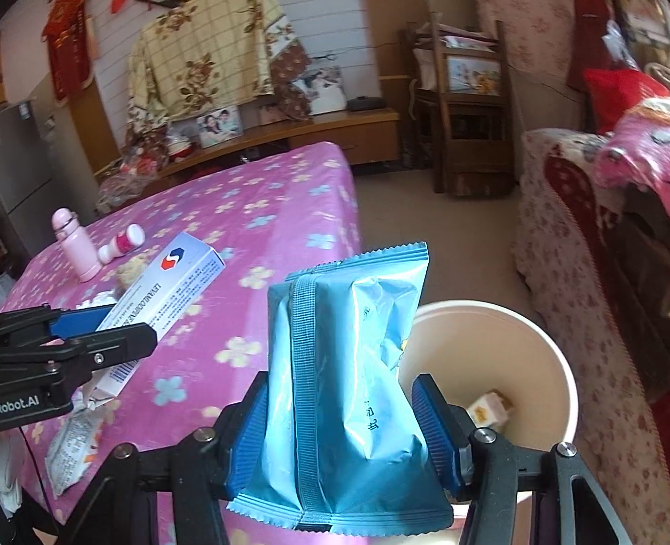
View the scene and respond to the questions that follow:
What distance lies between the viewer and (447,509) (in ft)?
0.207

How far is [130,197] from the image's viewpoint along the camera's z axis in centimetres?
133.3

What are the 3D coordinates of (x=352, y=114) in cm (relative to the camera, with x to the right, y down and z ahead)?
(8.6, -82.8, 137.4)

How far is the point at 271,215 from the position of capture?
1.515 feet

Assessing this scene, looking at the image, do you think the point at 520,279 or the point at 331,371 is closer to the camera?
the point at 331,371

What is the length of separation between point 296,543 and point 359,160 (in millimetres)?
1517

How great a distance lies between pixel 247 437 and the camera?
0.248 feet

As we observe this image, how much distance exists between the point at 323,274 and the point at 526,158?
0.792m

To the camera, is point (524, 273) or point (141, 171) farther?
point (141, 171)

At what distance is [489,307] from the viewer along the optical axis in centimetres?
34.0

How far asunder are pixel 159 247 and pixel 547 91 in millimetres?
1614

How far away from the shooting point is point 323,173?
570 millimetres

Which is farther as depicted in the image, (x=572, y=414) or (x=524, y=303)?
(x=524, y=303)

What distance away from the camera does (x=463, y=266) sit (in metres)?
0.932

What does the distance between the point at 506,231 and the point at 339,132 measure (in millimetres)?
892

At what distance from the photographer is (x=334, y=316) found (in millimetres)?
104

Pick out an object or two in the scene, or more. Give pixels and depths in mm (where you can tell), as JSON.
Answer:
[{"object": "blue snack packet", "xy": [350, 393], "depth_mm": 87}, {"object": "pink bottle", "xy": [76, 243]}, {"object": "box", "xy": [163, 292], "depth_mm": 144}, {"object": "cream waste bin", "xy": [541, 344], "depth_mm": 287}, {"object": "small white-and-pink bottle", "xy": [121, 243], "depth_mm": 470}, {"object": "white printed wrapper", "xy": [73, 445]}]

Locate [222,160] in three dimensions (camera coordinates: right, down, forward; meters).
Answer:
(-0.621, -0.636, 1.474)
